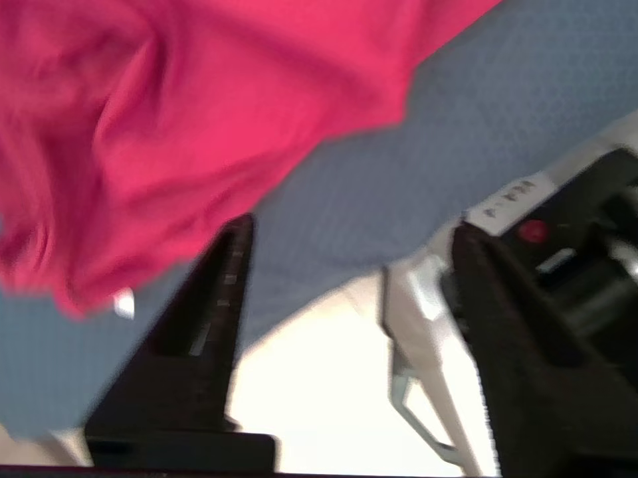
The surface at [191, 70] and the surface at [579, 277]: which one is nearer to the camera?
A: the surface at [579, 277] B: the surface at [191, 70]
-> B
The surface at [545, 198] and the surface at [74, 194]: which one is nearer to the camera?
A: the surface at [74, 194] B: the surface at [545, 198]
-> A
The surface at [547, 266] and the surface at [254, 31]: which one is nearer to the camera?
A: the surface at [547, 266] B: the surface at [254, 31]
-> B
